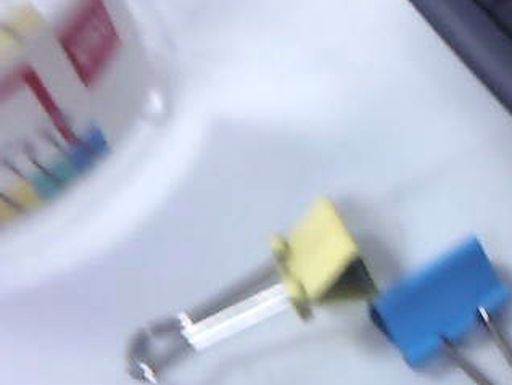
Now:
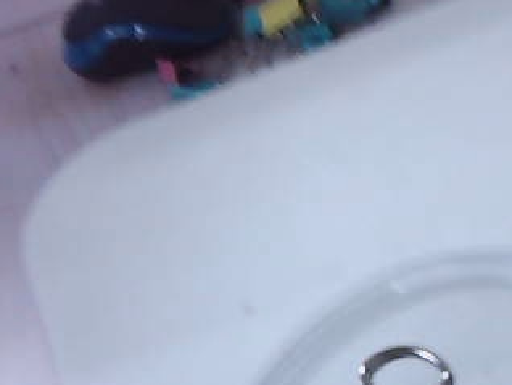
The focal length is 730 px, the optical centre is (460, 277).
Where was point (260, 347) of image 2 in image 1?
out of view
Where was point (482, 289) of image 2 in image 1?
out of view
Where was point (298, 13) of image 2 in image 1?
out of view
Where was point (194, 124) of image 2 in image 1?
out of view
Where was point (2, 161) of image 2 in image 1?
out of view
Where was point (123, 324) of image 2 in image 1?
out of view
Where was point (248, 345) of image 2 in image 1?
out of view
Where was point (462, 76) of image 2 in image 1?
out of view
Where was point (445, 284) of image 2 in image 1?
out of view
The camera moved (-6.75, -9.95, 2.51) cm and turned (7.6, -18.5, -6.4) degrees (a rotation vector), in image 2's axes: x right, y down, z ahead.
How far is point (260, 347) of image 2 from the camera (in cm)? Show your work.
Same point in image 1: out of view, so can't triangulate
Depth by eye: about 23.3 cm
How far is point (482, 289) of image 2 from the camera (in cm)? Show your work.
Same point in image 1: out of view, so can't triangulate
Depth by eye: about 23.2 cm
